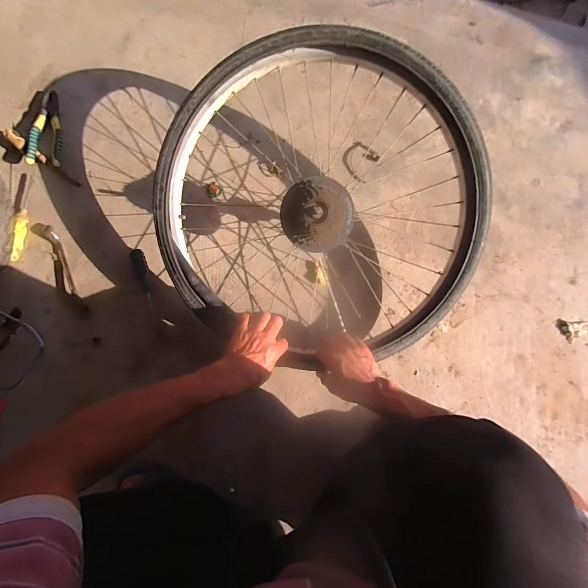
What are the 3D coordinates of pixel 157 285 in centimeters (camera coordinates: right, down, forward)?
(-30.2, -2.0, 66.7)

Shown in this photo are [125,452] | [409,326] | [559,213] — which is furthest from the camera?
[559,213]

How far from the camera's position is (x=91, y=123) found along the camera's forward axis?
0.727 metres

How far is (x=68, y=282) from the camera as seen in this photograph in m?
0.677

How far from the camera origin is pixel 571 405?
58.1 cm

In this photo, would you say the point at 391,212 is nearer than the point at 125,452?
No

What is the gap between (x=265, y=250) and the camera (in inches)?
25.91

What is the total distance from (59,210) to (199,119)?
43.8 cm

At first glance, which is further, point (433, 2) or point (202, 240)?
point (433, 2)

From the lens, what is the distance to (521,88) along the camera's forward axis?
2.241 ft

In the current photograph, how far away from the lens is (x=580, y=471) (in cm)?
56.3

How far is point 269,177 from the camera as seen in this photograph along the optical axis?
672mm

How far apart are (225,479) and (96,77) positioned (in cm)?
97.1

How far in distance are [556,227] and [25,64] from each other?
4.214 ft

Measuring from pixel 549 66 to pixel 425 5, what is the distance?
0.337 metres

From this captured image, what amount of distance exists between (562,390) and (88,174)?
1121 millimetres

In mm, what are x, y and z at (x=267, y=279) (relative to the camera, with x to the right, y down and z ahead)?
(-58, -30, 647)

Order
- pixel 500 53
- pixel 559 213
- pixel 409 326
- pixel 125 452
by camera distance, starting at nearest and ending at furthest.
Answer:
pixel 125 452 < pixel 409 326 < pixel 559 213 < pixel 500 53

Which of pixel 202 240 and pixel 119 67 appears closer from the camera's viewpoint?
pixel 202 240

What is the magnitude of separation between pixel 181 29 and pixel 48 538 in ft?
3.271

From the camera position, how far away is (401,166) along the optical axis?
0.661 m

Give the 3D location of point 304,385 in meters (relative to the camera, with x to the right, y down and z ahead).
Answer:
(0.020, 0.188, 0.619)

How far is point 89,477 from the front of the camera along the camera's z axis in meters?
0.326
